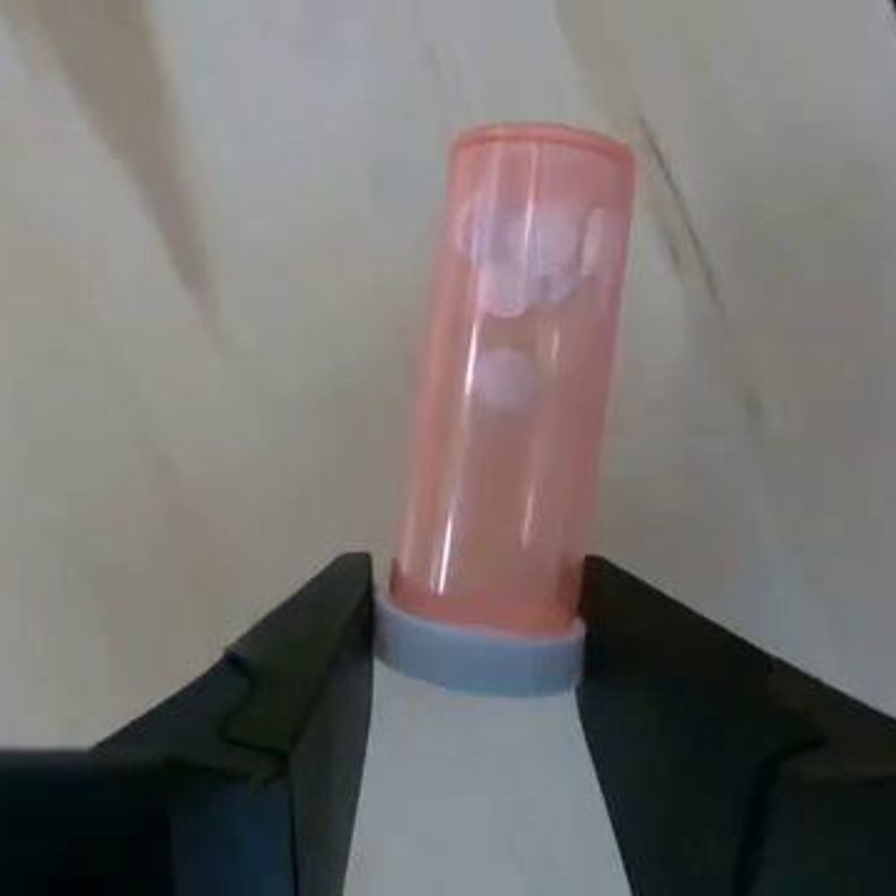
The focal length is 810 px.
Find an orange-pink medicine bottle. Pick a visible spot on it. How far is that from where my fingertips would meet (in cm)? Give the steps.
Where the fingertips would meet: pixel (486, 596), depth ≈ 11.0 cm
Orange-pink medicine bottle: pixel (481, 625), depth ≈ 8.9 cm
Forward = object depth - fingertip depth = 8.9 - 11.0 = -2.1 cm
Right of the fingertips ≈ -0.2 cm
Down from the fingertips ≈ 0.0 cm
Total distance = √(forward² + right² + down²) = √((-2.1)² + (-0.2)² + 0.0²) = 2.1 cm
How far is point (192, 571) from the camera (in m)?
0.13
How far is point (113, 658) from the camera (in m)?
0.13
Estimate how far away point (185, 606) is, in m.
0.13
